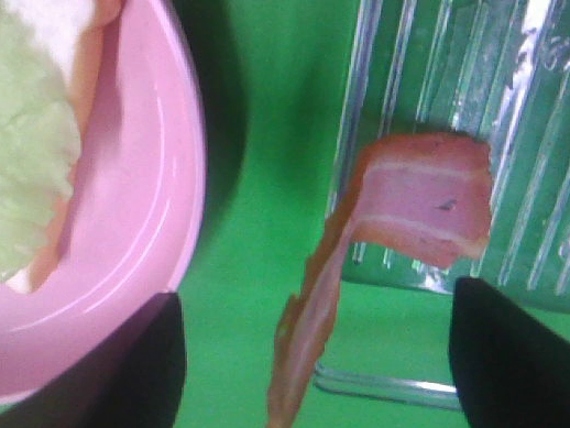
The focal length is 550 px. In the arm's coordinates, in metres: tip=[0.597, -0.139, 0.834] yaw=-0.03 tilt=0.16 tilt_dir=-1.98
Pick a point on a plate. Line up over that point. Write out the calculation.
Plate: pixel (127, 245)
Where the gripper would land: (307, 325)
Offset right in the picture ≈ -0.068 m
Offset up in the picture ≈ -0.035 m (as if seen from straight overhead; perspective puts the point's pixel above the landing spot)
Picture right, in the arm's axes = (cos(yaw), sin(yaw)) = (cos(-0.03), sin(-0.03)) = (1.000, -0.030)
Picture up, in the arm's axes = (-sin(yaw), cos(yaw)) = (0.030, 1.000)
Move = offset right · picture right + offset up · picture up = -0.068 · (1.000, -0.030) + (-0.035) · (0.030, 1.000) = (-0.069, -0.033) m
Goal = tip + move = (0.597, -0.139) + (-0.069, -0.033) = (0.528, -0.172) m
Length of the move = √((-0.069)² + (-0.033)²) = 0.076 m
Lined up before the move (within 0.02 m)? 0.076 ≥ 0.02, so no
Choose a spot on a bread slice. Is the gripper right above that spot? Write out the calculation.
Bread slice: pixel (66, 3)
Where the gripper would land: (307, 325)
Offset right in the picture ≈ -0.070 m
Offset up in the picture ≈ 0.053 m
Picture right, in the arm's axes = (cos(yaw), sin(yaw)) = (cos(-0.03), sin(-0.03)) = (1.000, -0.030)
Picture up, in the arm's axes = (-sin(yaw), cos(yaw)) = (0.030, 1.000)
Move = offset right · picture right + offset up · picture up = -0.070 · (1.000, -0.030) + 0.053 · (0.030, 1.000) = (-0.068, 0.055) m
Goal = tip + move = (0.597, -0.139) + (-0.068, 0.055) = (0.529, -0.084) m
Length of the move = √((-0.068)² + 0.055²) = 0.087 m
Lined up (within 0.02 m)? 0.087 ≥ 0.02, so no
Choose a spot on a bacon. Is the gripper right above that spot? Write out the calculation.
Bacon: pixel (415, 199)
Where the gripper would land: (307, 325)
Offset right in the picture ≈ 0.035 m
Offset up in the picture ≈ -0.013 m (as if seen from straight overhead; perspective puts the point's pixel above the landing spot)
Picture right, in the arm's axes = (cos(yaw), sin(yaw)) = (cos(-0.03), sin(-0.03)) = (1.000, -0.030)
Picture up, in the arm's axes = (-sin(yaw), cos(yaw)) = (0.030, 1.000)
Move = offset right · picture right + offset up · picture up = 0.035 · (1.000, -0.030) + (-0.013) · (0.030, 1.000) = (0.035, -0.014) m
Goal = tip + move = (0.597, -0.139) + (0.035, -0.014) = (0.632, -0.153) m
Length of the move = √(0.035² + (-0.014)²) = 0.038 m
Lined up (within 0.02 m)? 0.038 ≥ 0.02, so no
